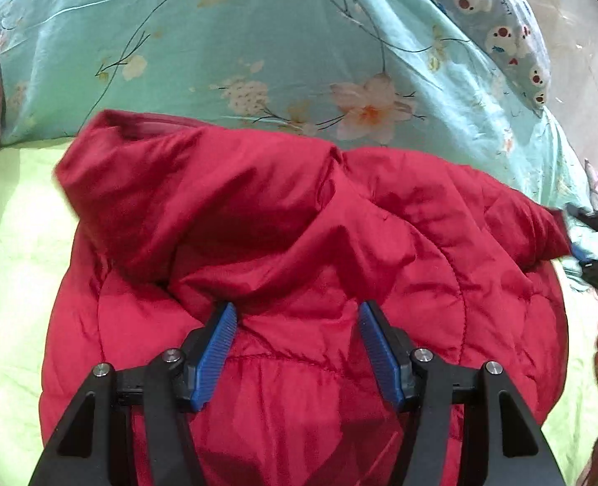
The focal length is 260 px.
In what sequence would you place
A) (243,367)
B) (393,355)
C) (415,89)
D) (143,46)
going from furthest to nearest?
(415,89), (143,46), (243,367), (393,355)

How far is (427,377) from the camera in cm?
6.3

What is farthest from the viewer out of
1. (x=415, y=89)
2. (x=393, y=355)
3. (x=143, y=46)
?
(x=415, y=89)

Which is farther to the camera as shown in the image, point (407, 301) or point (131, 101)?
point (131, 101)

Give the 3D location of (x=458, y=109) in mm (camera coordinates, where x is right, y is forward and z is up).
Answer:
(228, 277, 188)

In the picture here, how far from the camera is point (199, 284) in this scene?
116mm

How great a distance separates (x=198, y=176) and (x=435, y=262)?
12.4 centimetres

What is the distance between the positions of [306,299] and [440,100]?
0.31 metres

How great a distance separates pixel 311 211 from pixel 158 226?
71mm

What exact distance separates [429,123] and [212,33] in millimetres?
284

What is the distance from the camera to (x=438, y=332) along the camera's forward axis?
112 mm

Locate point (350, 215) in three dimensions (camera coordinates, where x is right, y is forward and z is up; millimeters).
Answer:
(24, 117, 13)

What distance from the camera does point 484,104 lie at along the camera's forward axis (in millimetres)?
284

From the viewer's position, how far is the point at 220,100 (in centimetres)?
24.8

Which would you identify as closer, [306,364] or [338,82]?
[306,364]

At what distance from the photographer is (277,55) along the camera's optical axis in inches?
8.51

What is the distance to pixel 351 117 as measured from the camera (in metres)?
0.29

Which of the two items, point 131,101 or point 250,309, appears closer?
point 250,309

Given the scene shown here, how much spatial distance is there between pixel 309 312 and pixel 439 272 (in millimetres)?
72

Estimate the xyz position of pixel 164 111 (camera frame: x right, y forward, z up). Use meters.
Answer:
(-0.157, 0.241, 0.152)

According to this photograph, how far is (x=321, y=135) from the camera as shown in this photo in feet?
1.00

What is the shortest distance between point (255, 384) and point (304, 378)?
0.075 ft

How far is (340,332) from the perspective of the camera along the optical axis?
120 millimetres
